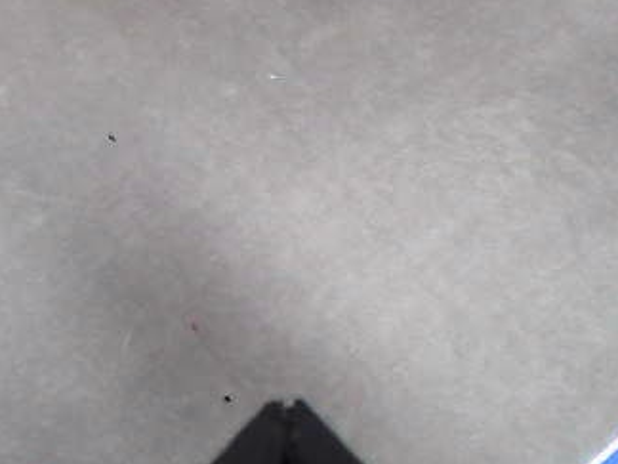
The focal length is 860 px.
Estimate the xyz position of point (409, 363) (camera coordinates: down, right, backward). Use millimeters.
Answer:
(56, 43, -369)

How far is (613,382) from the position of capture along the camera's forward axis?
1.189ft

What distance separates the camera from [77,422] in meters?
0.362

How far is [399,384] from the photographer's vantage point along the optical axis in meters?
0.365

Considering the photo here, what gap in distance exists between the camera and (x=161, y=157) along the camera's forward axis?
42.0 cm

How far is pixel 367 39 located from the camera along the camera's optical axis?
1.466 ft

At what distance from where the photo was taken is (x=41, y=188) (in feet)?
1.360

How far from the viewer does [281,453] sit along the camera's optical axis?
0.360ft

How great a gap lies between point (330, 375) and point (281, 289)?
0.149 feet

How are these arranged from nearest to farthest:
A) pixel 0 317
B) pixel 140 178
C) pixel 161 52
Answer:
pixel 0 317 → pixel 140 178 → pixel 161 52

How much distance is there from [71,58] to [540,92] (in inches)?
9.34

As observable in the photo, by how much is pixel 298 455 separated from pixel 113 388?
0.276 m

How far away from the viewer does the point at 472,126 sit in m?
0.421

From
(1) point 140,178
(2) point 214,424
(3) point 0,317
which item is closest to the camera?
(2) point 214,424

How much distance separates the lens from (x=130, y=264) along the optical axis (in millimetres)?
395

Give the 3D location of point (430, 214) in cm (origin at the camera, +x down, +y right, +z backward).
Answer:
(-0.8, 5.6, -40.1)

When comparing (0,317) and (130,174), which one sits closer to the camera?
(0,317)

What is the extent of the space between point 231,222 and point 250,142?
4.4 centimetres

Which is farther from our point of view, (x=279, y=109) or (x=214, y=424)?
(x=279, y=109)

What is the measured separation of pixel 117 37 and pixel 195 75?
0.162ft

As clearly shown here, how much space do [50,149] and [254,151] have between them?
0.101 m

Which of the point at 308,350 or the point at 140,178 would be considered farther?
the point at 140,178

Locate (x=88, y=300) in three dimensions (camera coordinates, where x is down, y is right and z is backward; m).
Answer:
(0.031, -0.099, -0.387)
